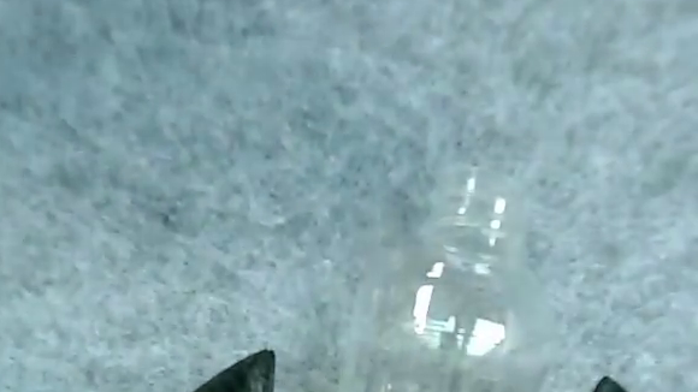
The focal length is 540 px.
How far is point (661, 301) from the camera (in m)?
0.125
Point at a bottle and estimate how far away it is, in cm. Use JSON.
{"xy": [442, 376], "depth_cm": 13.3}
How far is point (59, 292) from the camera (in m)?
0.136
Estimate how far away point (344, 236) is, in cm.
12.4
